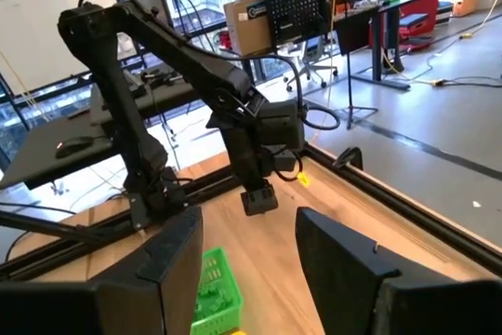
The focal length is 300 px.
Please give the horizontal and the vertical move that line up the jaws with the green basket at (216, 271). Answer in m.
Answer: left 0.026 m, down 0.264 m
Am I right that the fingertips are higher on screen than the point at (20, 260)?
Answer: yes
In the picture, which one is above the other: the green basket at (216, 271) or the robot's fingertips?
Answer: the robot's fingertips
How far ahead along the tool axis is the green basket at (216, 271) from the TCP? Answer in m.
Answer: 0.291 m
